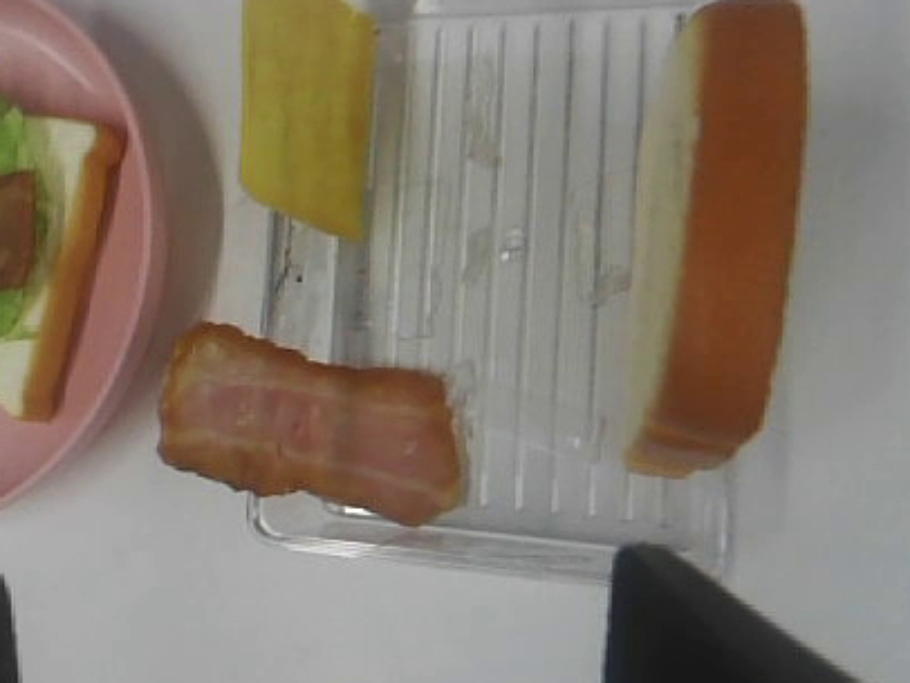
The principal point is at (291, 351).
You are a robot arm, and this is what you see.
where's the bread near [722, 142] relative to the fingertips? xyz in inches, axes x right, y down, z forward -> (3.2, -2.8, 3.7)
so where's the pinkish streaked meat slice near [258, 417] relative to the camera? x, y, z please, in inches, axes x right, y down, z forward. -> (-0.4, 0.7, 12.2)
